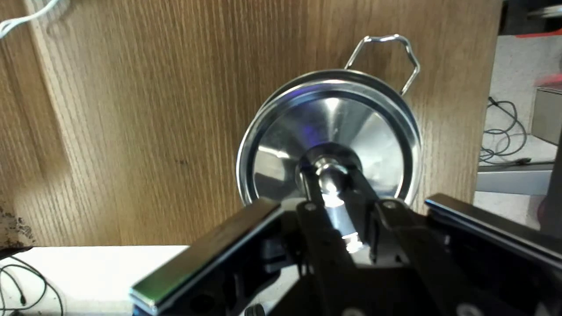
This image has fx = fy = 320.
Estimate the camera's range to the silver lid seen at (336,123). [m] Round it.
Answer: 0.17 m from the camera.
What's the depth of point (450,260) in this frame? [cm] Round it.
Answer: 9 cm from the camera.
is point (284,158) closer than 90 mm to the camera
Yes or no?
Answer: No.
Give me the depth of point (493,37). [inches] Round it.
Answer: Its depth is about 8 in.
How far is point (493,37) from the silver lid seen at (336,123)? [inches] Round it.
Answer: 5 in
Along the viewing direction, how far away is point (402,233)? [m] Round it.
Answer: I'd estimate 0.11 m.
